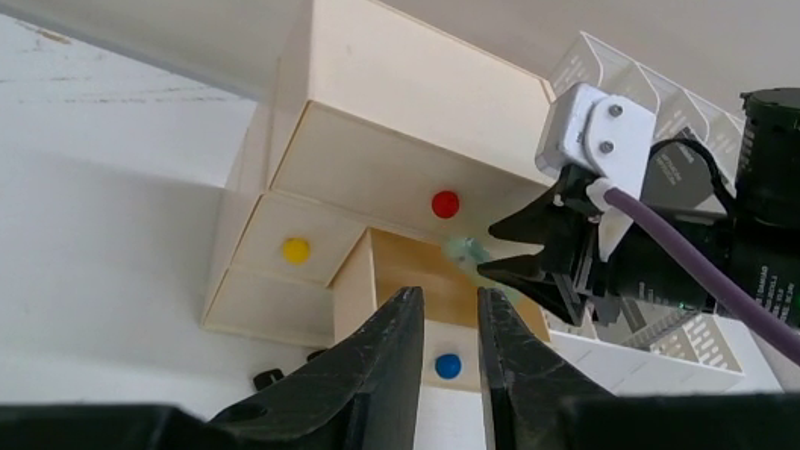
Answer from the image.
Which way — left or right — should the gripper slide to avoid the yellow knob near column 294, row 247? right
Is the red knob near column 446, row 203 located at a straight-line distance of at most 18 cm from the gripper's fingertips? Write 1 for yes and 0 for no. 0
After a forward step of 10 cm, would the gripper's fingertips sit short of the yellow knob near column 294, row 247? Write 1 for yes and 0 for no. 1
